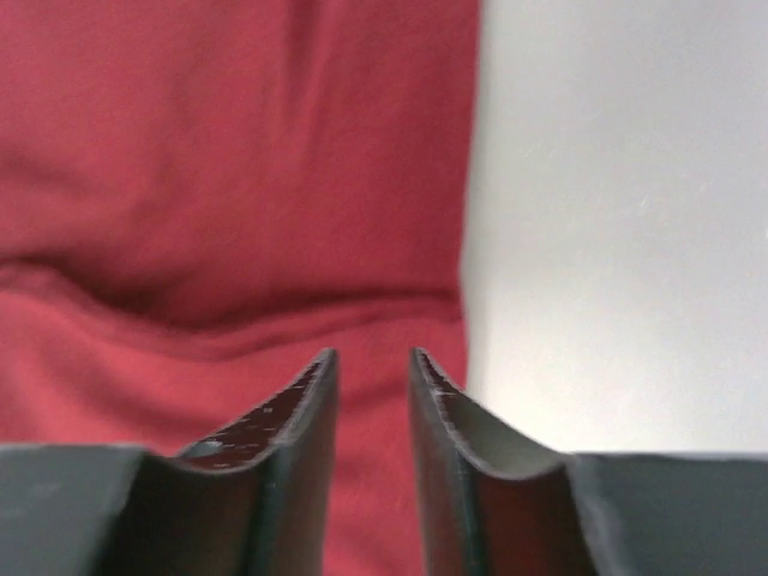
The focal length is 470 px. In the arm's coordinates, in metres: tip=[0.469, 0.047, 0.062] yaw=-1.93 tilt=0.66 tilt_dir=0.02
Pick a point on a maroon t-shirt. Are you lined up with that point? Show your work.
Maroon t-shirt: at (216, 180)
Going straight down, the gripper lands at: (396, 324)
Gap right in the picture ≈ -0.070 m
Gap up in the picture ≈ 0.052 m
Picture right, in the arm's axes = (cos(yaw), sin(yaw)) = (cos(-1.93), sin(-1.93)) = (-0.352, -0.936)
Picture up, in the arm's axes = (-sin(yaw), cos(yaw)) = (0.936, -0.352)
Move = gap right × picture right + gap up × picture up = -0.070 × (-0.352, -0.936) + 0.052 × (0.936, -0.352) = (0.073, 0.047) m
New position = tip + move = (0.469, 0.047) + (0.073, 0.047) = (0.542, 0.094) m
Distance to move = √(0.073² + 0.047²) = 0.087 m
Lined up (within 0.02 m)? 0.087 ≥ 0.02, so no
